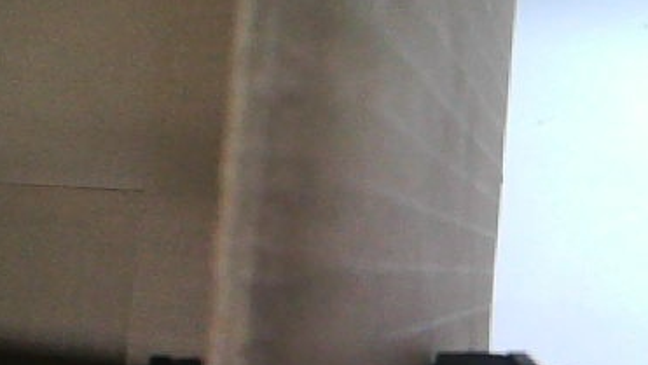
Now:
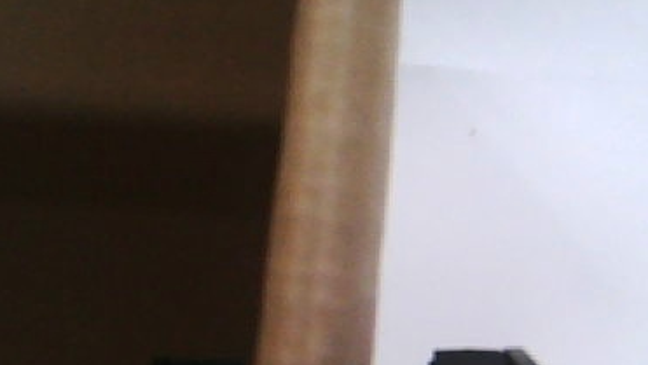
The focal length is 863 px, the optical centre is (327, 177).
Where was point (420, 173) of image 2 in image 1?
[588, 58]
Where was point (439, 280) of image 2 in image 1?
[604, 125]
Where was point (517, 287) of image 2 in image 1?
out of view
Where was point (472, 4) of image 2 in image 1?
out of view
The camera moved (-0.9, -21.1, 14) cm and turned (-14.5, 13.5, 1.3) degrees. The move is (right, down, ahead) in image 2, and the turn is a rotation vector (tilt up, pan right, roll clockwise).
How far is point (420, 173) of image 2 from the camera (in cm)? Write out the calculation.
Match in image 1: (588, 58)
Lens distortion: small
Without the rotation = (588, 58) rotated by (14.5, -13.5, -1.3) degrees = (381, -172)
Shift in y = -172 - 173 = -345 px
Pixels from centre = -172 - 177 = -349 px
Depth = (focal length · move down - pixels from centre · move ahead) / shift = (863 · (-21.1) - (-349) · 14) / (-345) = (-18209.3 - (-4886)) / (-345) = -13323.3 / (-345) = 38.6 cm
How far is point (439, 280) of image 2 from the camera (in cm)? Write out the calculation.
Match in image 1: (604, 125)
Lens distortion: small
Without the rotation = (604, 125) rotated by (14.5, -13.5, -1.3) degrees = (395, -100)
Shift in y = -100 - 280 = -380 px
Pixels from centre = -100 - 177 = -277 px
Depth = (focal length · move down - pixels from centre · move ahead) / shift = (863 · (-21.1) - (-277) · 14) / (-380) = (-18209.3 - (-3878)) / (-380) = -14331.3 / (-380) = 37.7 cm
